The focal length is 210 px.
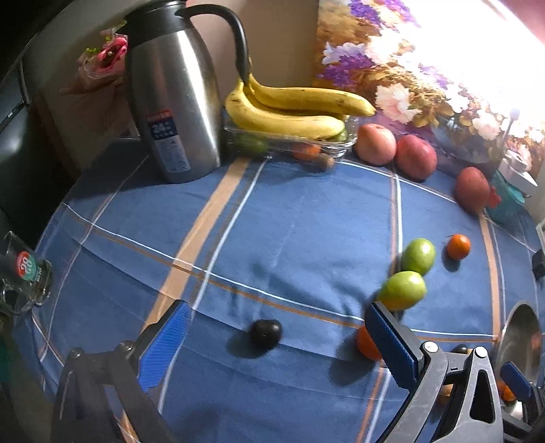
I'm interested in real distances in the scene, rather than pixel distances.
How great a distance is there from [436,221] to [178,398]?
1.245 ft

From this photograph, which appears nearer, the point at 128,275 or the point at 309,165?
the point at 128,275

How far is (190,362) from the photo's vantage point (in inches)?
6.18

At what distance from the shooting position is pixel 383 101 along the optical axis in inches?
10.23

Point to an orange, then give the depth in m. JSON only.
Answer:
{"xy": [366, 344], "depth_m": 0.145}

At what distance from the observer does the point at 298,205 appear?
9.72 inches

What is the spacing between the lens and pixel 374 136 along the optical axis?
10.10 inches

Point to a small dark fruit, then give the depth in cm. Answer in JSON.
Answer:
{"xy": [265, 334], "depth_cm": 15.6}

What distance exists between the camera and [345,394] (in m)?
0.141

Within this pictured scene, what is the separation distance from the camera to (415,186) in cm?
27.0

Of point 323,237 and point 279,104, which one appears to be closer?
point 323,237

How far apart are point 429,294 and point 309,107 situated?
0.938 feet

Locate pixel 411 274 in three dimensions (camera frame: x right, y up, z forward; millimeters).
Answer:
(128, -33, 165)

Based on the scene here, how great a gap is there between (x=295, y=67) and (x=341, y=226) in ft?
0.912

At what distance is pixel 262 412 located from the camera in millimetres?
135

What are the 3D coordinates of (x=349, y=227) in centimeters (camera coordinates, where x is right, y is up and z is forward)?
(8.6, 1.4, 23.1)

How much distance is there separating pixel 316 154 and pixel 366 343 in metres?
0.236

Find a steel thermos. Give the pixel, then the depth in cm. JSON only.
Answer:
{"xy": [174, 102], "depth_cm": 18.1}

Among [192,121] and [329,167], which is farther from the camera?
[329,167]

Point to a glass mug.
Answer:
[20, 276]

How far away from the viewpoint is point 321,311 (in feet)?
0.601
